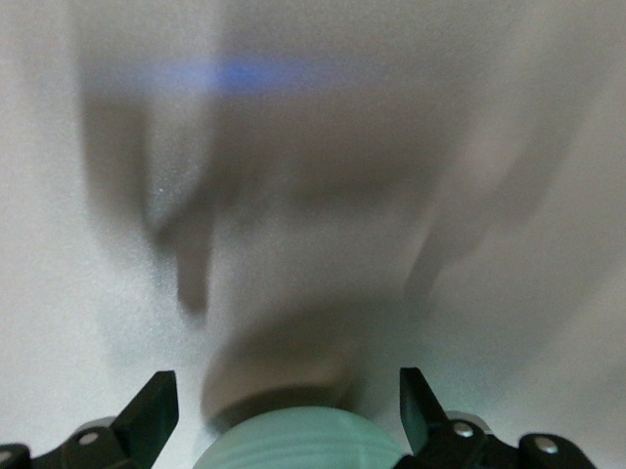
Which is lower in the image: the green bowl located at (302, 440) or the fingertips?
the green bowl located at (302, 440)
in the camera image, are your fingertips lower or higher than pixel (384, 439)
higher
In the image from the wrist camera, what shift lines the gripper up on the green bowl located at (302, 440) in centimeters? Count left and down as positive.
[-0.5, 2.4]
